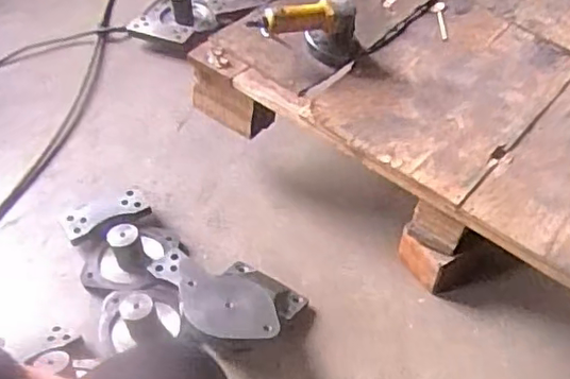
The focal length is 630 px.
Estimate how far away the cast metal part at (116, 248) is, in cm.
109.0
